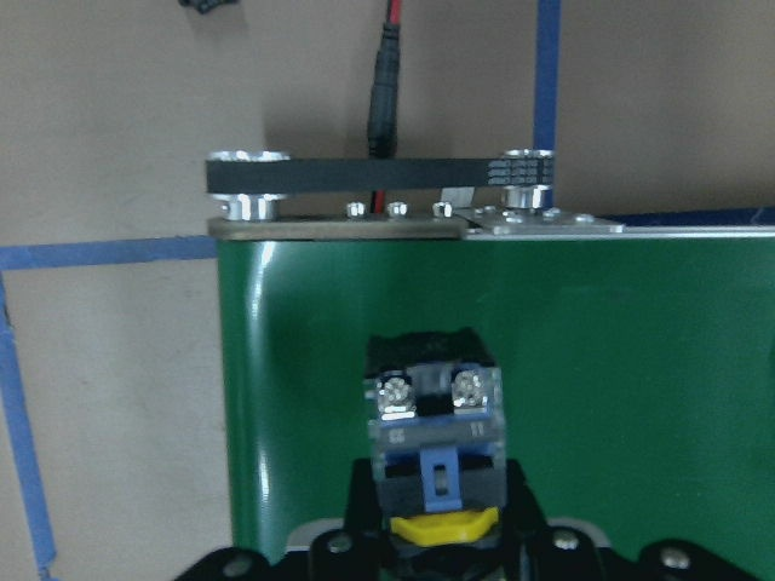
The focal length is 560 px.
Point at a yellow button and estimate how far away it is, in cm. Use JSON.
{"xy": [458, 527], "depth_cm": 12.5}
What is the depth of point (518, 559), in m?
0.12
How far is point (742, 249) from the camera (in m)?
0.19
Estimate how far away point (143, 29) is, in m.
0.22
